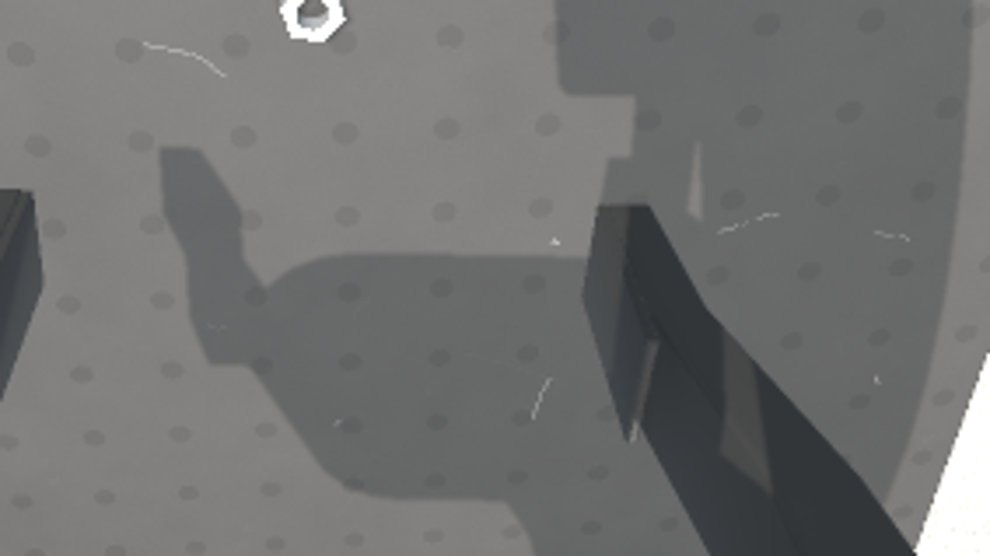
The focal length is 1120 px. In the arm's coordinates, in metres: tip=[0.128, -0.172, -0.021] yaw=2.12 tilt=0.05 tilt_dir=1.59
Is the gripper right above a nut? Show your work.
Nut: pixel (302, 22)
Going straight down, the gripper lands at: (306, 48)
Gap right in the image ≈ -0.001 m
Gap up in the image ≈ 0.009 m
Image right, in the arm's axes = (cos(yaw), sin(yaw)) = (cos(2.12), sin(2.12)) = (-0.522, 0.853)
Image up, in the arm's axes = (-sin(yaw), cos(yaw)) = (-0.853, -0.522)
Move = gap right * image right + gap up * image up = -0.001 * (-0.522, 0.853) + 0.009 * (-0.853, -0.522) = (-0.007, -0.006) m
Goal = tip + move = (0.128, -0.172) + (-0.007, -0.006) = (0.121, -0.178) m
Distance to move = sqrt((-0.007)^2 + (-0.006)^2) = 0.009 m
Lined up (within 0.02 m)? 0.009 < 0.02, so yes
